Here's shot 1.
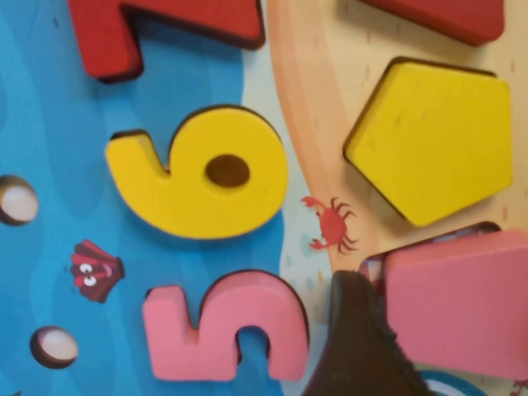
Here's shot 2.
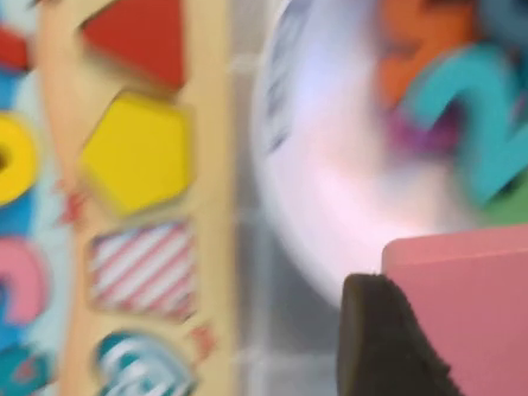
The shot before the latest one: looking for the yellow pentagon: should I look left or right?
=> right
